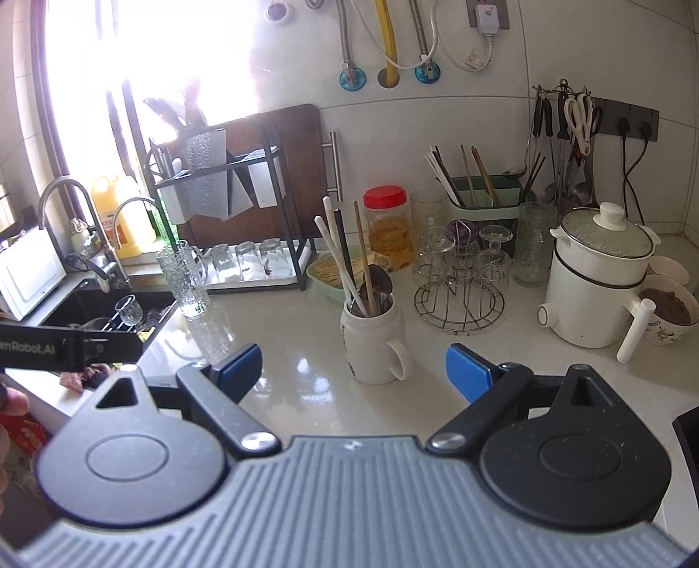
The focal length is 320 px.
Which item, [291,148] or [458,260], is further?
[291,148]

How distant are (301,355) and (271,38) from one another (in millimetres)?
657

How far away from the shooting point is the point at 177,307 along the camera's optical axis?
69.6 cm

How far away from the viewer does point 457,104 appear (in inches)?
23.38

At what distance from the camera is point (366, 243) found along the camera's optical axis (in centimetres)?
79.1

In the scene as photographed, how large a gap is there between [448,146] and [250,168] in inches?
16.36

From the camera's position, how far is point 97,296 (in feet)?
2.829

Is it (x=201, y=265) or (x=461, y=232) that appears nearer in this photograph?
(x=461, y=232)

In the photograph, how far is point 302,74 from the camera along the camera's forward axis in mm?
599

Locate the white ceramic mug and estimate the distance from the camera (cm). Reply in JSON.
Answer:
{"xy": [371, 345], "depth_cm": 41.1}

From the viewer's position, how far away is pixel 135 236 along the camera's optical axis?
2.875 ft

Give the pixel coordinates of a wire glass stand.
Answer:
[459, 302]

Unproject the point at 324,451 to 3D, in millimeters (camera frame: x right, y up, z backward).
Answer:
(-5, -33, -53)

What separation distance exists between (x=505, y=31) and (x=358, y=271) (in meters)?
0.602

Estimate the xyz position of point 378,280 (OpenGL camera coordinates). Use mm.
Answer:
(32, -12, -412)

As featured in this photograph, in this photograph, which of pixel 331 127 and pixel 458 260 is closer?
pixel 458 260

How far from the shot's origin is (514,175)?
2.004 ft

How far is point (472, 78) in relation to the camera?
557mm

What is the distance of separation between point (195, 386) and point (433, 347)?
46.3cm

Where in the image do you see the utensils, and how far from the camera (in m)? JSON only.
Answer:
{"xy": [347, 262], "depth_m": 0.415}
